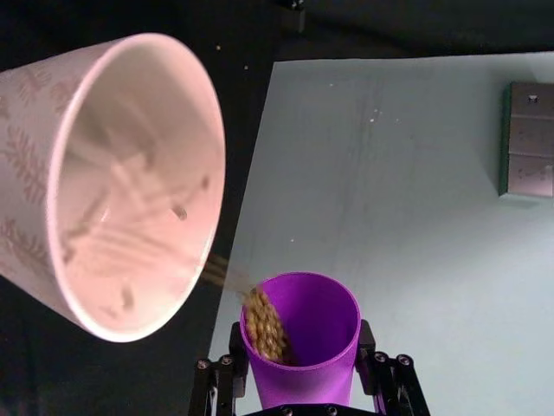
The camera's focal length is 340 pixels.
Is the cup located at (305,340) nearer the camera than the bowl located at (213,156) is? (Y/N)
Y.
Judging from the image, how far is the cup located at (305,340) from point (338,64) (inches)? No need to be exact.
Best guess: 34 inches.
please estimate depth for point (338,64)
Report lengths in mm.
Approximately 885 millimeters.
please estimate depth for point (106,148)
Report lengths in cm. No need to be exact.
It's roughly 20 centimeters from the lens.
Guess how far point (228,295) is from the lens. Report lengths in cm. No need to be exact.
Depth: 79 centimeters.
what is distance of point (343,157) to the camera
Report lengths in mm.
That's 818 millimeters.
